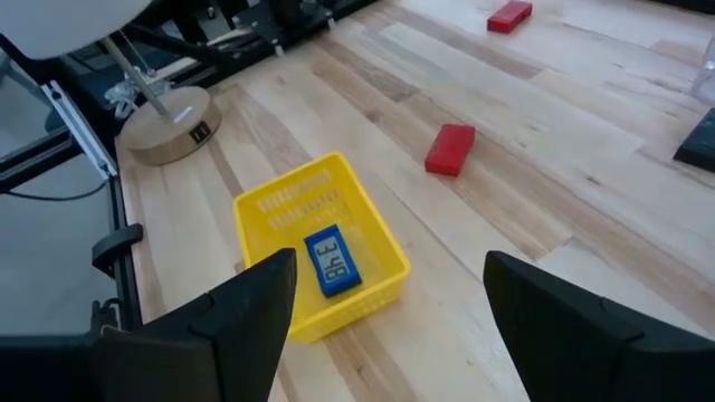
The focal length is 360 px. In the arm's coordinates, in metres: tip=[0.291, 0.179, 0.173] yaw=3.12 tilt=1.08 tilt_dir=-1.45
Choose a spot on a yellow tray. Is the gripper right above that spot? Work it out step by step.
Yellow tray: at (316, 199)
Spot straight below the gripper: (443, 401)
Error right in the image ≈ -0.097 m
Error up in the image ≈ 0.182 m
Image right, in the arm's axes = (cos(yaw), sin(yaw)) = (cos(3.12), sin(3.12)) = (-1.000, 0.022)
Image up, in the arm's axes = (-sin(yaw), cos(yaw)) = (-0.022, -1.000)
Move = error right · image right + error up · image up = -0.097 · (-1.000, 0.022) + 0.182 · (-0.022, -1.000) = (0.093, -0.184) m
New position = tip + move = (0.291, 0.179) + (0.093, -0.184) = (0.384, -0.005) m
Distance to move = √(0.093² + (-0.184)²) = 0.206 m
Lined up (within 0.02 m)? 0.206 ≥ 0.02, so no
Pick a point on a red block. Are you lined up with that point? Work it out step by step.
Red block: at (453, 143)
Spot straight below the gripper: (443, 401)
Error right in the image ≈ 0.046 m
Error up in the image ≈ 0.237 m
Image right, in the arm's axes = (cos(yaw), sin(yaw)) = (cos(3.12), sin(3.12)) = (-1.000, 0.022)
Image up, in the arm's axes = (-sin(yaw), cos(yaw)) = (-0.022, -1.000)
Move = error right · image right + error up · image up = 0.046 · (-1.000, 0.022) + 0.237 · (-0.022, -1.000) = (-0.051, -0.236) m
New position = tip + move = (0.291, 0.179) + (-0.051, -0.236) = (0.240, -0.057) m
Distance to move = √((-0.051)² + (-0.236)²) = 0.241 m
Lined up (within 0.02 m)? 0.241 ≥ 0.02, so no
